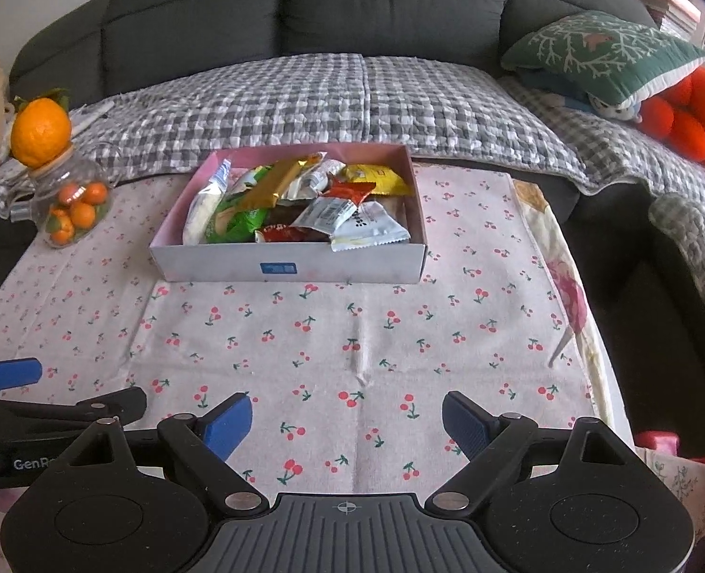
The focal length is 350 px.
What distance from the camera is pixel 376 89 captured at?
1.678 ft

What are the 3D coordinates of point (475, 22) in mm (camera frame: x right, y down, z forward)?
(308, -673, 672)

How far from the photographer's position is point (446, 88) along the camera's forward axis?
545 millimetres

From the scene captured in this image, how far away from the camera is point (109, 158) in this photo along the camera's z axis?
17.60 inches

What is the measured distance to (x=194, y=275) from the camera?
31.3cm

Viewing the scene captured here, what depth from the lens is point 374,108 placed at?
454 mm

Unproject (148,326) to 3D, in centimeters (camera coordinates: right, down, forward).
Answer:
(-18.7, 3.4, 28.6)

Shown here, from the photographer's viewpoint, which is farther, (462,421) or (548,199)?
(548,199)

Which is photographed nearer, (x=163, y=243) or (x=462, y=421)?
(x=462, y=421)

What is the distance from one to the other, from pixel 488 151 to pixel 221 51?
0.759m

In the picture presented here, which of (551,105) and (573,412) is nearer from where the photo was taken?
(573,412)

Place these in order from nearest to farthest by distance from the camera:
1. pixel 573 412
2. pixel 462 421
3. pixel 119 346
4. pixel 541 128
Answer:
pixel 462 421, pixel 573 412, pixel 119 346, pixel 541 128

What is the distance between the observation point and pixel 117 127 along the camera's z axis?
522 millimetres

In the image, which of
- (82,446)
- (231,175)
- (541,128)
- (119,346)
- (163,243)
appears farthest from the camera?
(541,128)

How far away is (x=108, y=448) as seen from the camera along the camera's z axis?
67mm

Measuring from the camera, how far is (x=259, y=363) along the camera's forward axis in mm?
259

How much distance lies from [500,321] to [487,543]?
26.1 cm

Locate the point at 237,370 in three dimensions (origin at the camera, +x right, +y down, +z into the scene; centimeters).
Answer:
(-8.7, 6.3, 25.5)

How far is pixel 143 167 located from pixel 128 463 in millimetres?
517

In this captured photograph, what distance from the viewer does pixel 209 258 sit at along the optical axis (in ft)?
0.975

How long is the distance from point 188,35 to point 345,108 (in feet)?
2.236

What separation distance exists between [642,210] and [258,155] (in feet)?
1.964

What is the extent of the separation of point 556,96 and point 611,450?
2.442 feet
